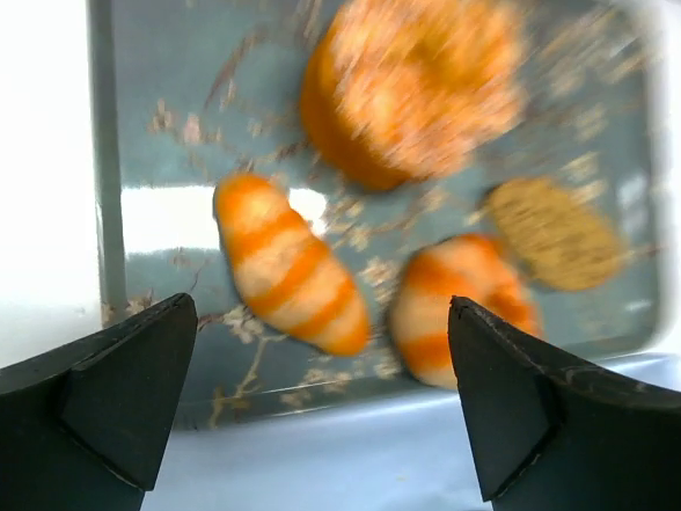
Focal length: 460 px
**Question:** how far away is the striped croissant at (x=290, y=268) from the camera in this shot
**Answer:** 25.4 cm

**Question:** In terms of depth, which comes first from the camera: the spot at (x=487, y=349) or the spot at (x=529, y=71)?
**Answer:** The spot at (x=487, y=349)

**Question:** Now find how far the spot at (x=534, y=92) is from the spot at (x=672, y=55).
**Answer:** 18.6 cm

**Question:** camera distance: the spot at (x=534, y=92) less than the spot at (x=434, y=369)?
**Answer:** No

